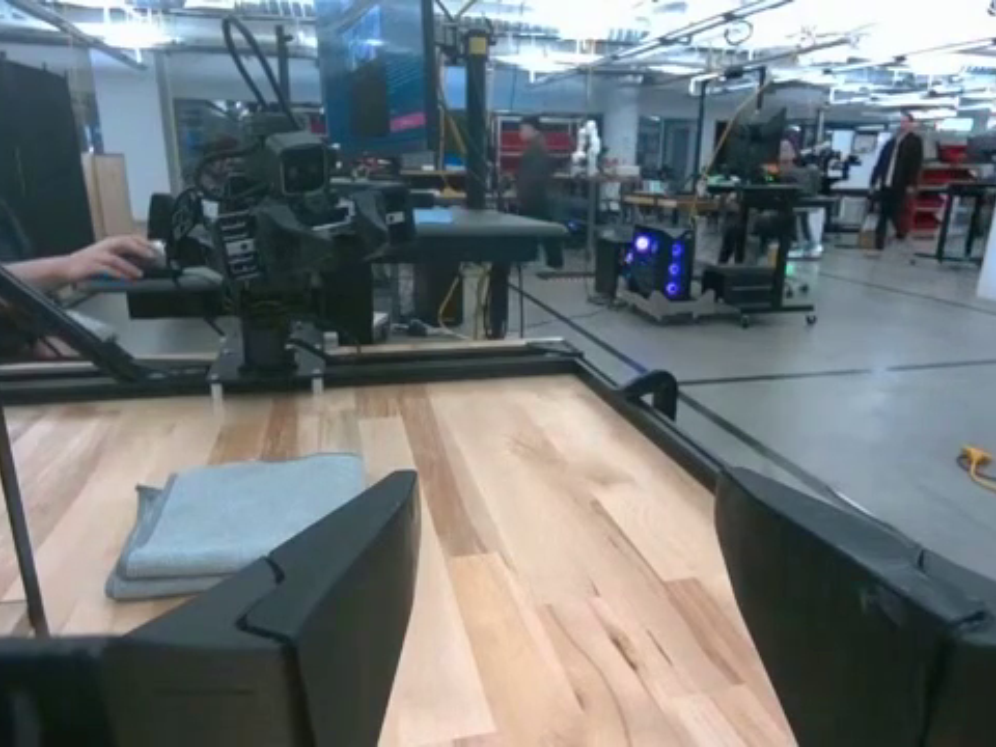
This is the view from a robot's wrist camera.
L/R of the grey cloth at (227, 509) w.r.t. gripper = left
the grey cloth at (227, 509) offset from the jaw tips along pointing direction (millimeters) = 308
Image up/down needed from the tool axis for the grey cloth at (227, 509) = down
